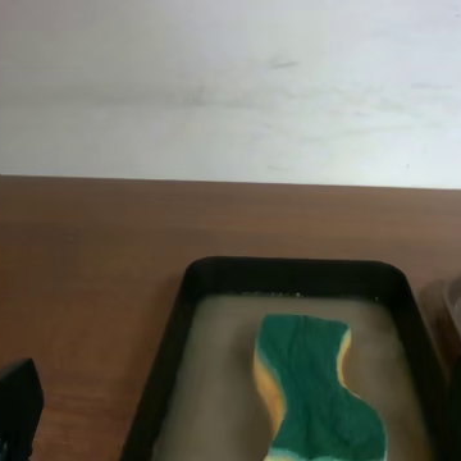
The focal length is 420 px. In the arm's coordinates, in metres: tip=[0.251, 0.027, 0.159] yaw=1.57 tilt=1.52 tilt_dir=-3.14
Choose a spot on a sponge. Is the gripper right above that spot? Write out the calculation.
Sponge: pixel (314, 387)
Going straight down, the gripper lands: below the image
Error right in the image ≈ 0.041 m
Error up in the image ≈ 0.115 m
Image right, in the arm's axes = (cos(yaw), sin(yaw)) = (cos(1.57), sin(1.57)) = (0.001, 1.000)
Image up, in the arm's axes = (-sin(yaw), cos(yaw)) = (-1.000, 0.001)
Move = error right × image right + error up × image up = 0.041 × (0.001, 1.000) + 0.115 × (-1.000, 0.001) = (-0.115, 0.041) m
Target = tip + move = (0.251, 0.027) + (-0.115, 0.041) = (0.136, 0.068) m
Distance to move = √((-0.115)² + 0.041²) = 0.122 m
Lined up (within 0.02 m)? 0.122 ≥ 0.02, so no
